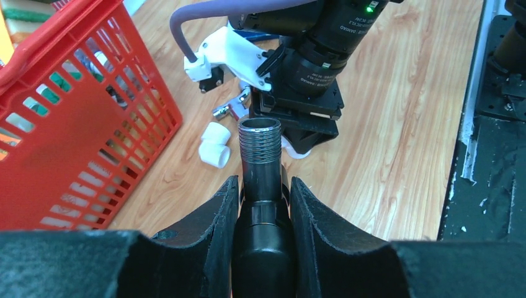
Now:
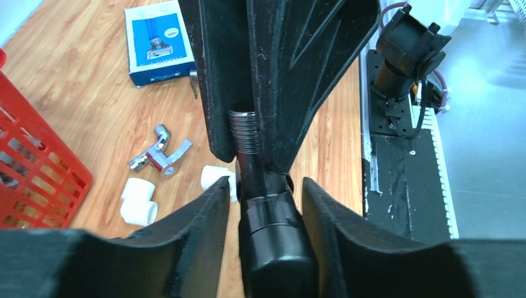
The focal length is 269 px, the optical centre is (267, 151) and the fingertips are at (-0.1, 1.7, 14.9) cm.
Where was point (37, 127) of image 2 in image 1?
[148, 67]
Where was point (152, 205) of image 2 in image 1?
[225, 150]
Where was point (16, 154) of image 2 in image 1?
[129, 83]
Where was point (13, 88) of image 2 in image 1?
[133, 26]
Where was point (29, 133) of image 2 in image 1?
[140, 69]
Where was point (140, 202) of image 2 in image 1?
[216, 146]
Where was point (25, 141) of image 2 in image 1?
[136, 73]
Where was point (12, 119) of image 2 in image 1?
[127, 48]
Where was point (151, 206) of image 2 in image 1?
[225, 150]
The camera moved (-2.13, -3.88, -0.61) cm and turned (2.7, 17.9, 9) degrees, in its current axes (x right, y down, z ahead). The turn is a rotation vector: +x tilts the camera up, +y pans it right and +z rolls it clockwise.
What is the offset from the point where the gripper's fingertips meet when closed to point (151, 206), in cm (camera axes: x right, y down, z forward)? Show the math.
Match in image 1: (225, 150)
Lens distortion: small
Without the rotation = (225, 150) rotated by (-2.7, -17.9, -9) degrees = (133, 178)
Disparity in y = 178 - 206 = -28 px
Pixels from centre = 178 - 151 = 27 px
Depth = (focal length · move down - pixels from centre · move ahead) / disparity = (269 · (-3.88) - 27 · (-0.61)) / (-28) = (-1043.72 - (-16.47)) / (-28) = -1027.25 / (-28) = 36.7 cm
Right of the camera = (x - centre x) · depth / focal length = (151 - 267) · 36.7 / 269 = -15.8 cm
Down from the camera = (y - centre y) · depth / focal length = (206 - 151) · 36.7 / 269 = 7.5 cm
From the fingertips = (right, down, depth) - fingertips = (-15.8, 7.5, 36.7) - (-0.1, 1.7, 14.9) = (-15.7, 5.8, 21.8) cm
Between the fingers? no
